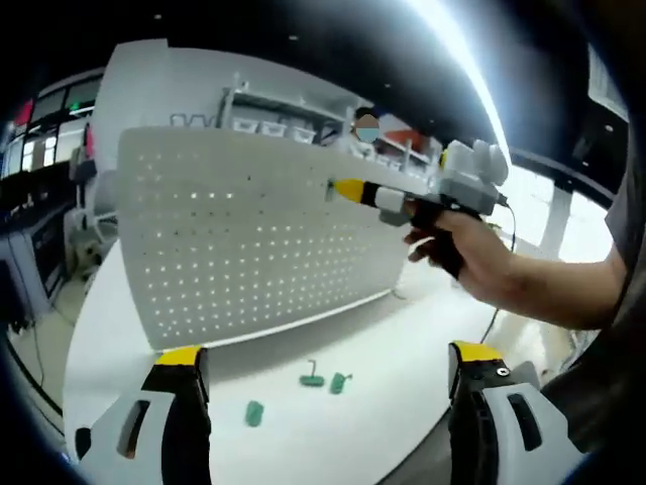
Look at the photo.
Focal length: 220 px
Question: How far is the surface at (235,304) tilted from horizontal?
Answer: 90°

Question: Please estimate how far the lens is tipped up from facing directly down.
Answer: 71°

